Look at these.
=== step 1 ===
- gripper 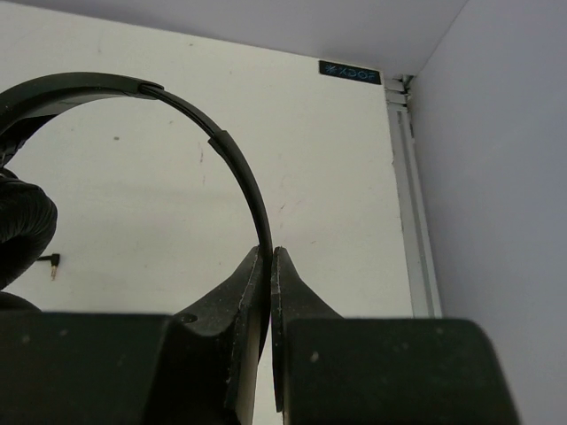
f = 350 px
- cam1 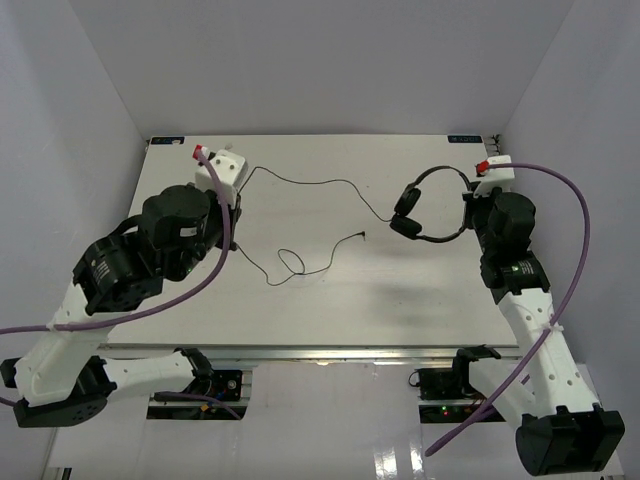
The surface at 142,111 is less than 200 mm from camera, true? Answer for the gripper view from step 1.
No.
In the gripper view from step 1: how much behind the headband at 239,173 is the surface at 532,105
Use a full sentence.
Subtracting the depth of the headband at 239,173 from that of the surface at 532,105 gives 249 mm.
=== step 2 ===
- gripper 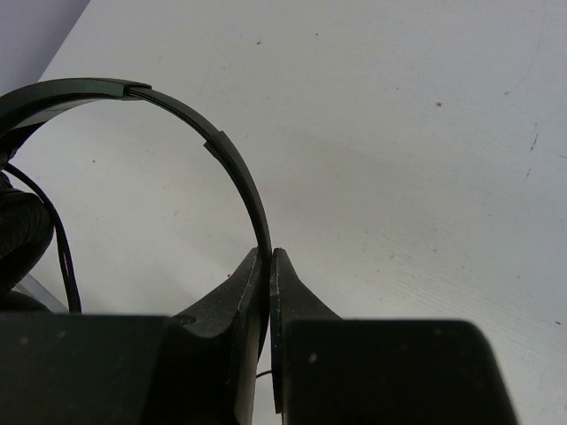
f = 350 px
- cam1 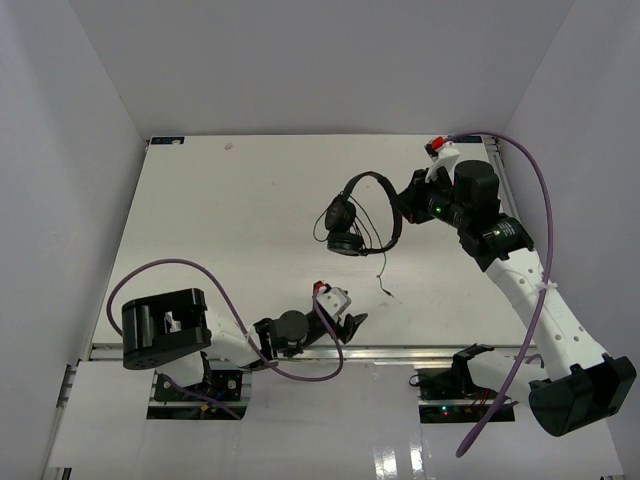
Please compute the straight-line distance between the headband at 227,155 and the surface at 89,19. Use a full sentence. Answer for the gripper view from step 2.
In the real scene, the headband at 227,155 and the surface at 89,19 are separated by 762 mm, point to point.
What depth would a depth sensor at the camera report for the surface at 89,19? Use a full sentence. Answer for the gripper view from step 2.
The distance between the lens and the surface at 89,19 is 679 mm.
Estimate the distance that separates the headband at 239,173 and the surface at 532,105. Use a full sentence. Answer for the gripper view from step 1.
The distance of the headband at 239,173 from the surface at 532,105 is about 393 mm.
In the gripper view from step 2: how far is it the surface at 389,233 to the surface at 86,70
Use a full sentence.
distance from the surface at 389,233 to the surface at 86,70 is roughly 621 mm
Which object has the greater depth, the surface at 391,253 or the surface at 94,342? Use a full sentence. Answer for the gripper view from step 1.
As for the surface at 391,253 and the surface at 94,342, the farther away is the surface at 391,253.
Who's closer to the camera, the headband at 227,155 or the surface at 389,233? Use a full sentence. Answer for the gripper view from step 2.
Between the surface at 389,233 and the headband at 227,155, the nearer to the camera turns out to be the headband at 227,155.
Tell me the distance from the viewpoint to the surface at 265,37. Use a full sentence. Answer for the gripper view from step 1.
The surface at 265,37 is at a depth of 565 mm.
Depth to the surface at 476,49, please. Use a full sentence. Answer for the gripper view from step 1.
The camera sees the surface at 476,49 at a depth of 470 mm.
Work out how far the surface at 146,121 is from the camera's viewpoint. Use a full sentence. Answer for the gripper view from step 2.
The distance from the camera to the surface at 146,121 is 562 mm.
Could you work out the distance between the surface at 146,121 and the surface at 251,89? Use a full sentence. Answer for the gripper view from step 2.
A straight line from the surface at 146,121 to the surface at 251,89 would be 184 mm long.
